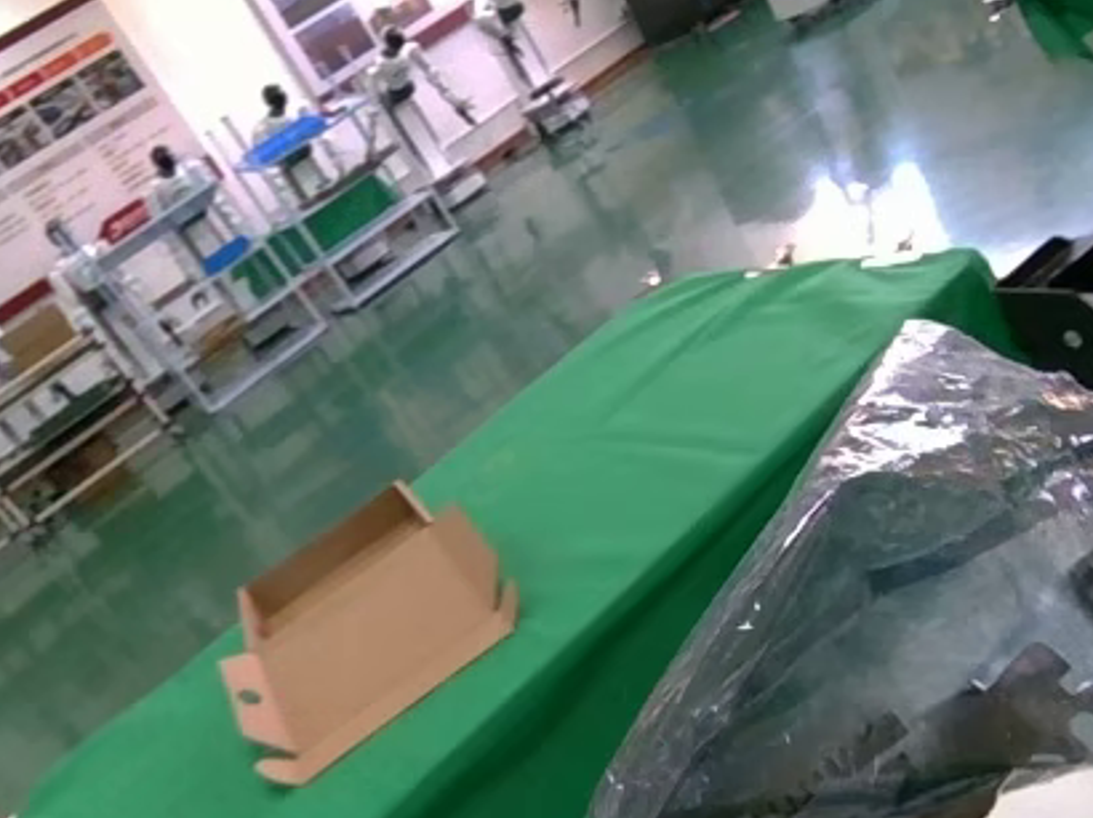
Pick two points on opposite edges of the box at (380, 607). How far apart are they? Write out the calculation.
Real size ≈ 29.5 cm
Edge pixels: (236, 713), (479, 535)
Size in the image = √((479 - 236)² + (713 - 535)²) = 301 px
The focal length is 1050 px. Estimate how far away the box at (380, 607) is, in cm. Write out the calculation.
Depth = focal length × real size / size in the image = 1050 × 29.5 / 301 = 102.9 cm
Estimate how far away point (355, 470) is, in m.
4.372
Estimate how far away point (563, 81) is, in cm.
834.3
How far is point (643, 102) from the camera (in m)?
7.487
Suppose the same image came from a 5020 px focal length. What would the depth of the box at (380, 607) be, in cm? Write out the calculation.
Depth = focal length × real size / size in the image = 5020 × 29.5 / 301 = 492.0 cm
